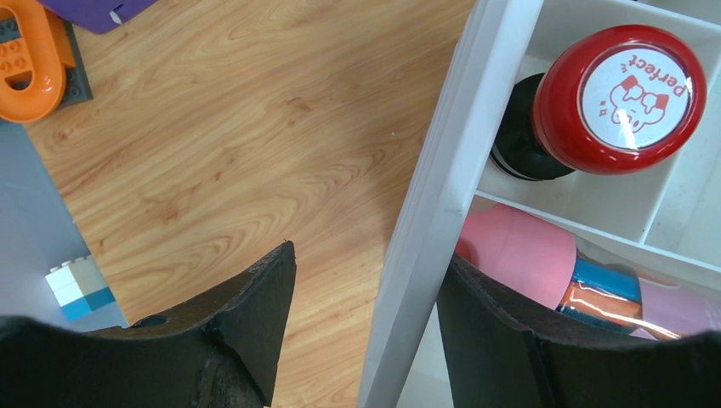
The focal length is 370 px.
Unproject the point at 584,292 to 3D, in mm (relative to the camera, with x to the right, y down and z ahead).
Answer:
(74, 29, 124)

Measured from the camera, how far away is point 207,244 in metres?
0.394

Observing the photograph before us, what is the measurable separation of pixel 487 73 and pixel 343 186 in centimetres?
28.1

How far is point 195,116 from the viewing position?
379 millimetres

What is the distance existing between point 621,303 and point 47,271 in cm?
52.3

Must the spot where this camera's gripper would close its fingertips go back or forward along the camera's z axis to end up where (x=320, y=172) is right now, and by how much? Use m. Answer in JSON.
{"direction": "forward", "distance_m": 0.224}

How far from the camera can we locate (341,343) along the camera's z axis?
1.284 ft

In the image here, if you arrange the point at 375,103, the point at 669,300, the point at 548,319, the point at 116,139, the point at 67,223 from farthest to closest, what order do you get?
the point at 67,223 > the point at 116,139 > the point at 375,103 > the point at 669,300 > the point at 548,319

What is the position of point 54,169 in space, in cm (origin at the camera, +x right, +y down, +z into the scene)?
(-34.5, -4.2, 40.1)

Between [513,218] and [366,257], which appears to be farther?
[366,257]

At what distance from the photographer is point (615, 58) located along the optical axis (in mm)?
85

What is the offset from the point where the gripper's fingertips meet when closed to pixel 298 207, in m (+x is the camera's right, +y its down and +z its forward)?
(-0.070, -0.017, 0.230)

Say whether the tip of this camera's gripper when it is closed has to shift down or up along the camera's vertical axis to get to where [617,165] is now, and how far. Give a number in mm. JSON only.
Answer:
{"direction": "up", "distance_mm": 28}

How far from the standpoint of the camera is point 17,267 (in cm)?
37.6

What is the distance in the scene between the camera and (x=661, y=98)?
0.275 ft

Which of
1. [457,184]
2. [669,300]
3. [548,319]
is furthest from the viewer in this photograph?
[669,300]

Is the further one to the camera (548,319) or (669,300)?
(669,300)

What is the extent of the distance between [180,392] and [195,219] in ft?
1.204

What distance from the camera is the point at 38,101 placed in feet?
1.203

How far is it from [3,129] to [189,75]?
0.752 ft

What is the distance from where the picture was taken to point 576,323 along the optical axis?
7.5 centimetres

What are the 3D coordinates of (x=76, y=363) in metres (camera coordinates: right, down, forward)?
(-0.032, 0.017, 0.040)

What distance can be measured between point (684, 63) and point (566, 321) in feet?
0.213

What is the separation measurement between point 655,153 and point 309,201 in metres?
0.318

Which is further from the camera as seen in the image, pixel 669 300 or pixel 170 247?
pixel 170 247

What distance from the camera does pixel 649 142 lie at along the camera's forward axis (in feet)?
0.280

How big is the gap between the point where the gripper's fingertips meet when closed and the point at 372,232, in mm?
226
